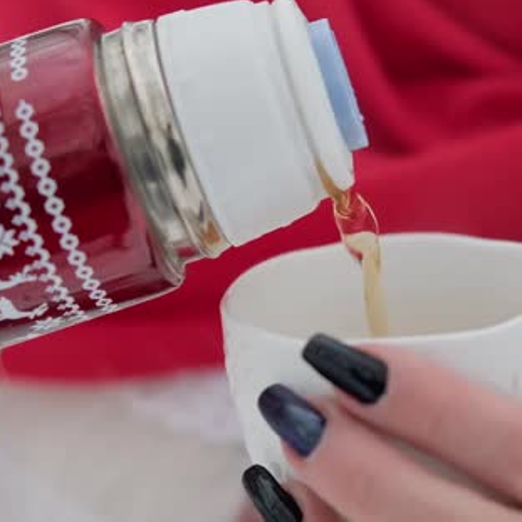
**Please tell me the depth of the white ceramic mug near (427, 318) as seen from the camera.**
34.2cm

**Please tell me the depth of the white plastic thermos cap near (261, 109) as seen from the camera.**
27.4cm

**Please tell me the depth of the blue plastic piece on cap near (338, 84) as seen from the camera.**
28.5cm

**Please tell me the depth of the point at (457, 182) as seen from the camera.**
43.2cm

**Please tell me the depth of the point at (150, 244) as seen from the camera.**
28.4cm

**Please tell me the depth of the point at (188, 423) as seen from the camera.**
38.7cm

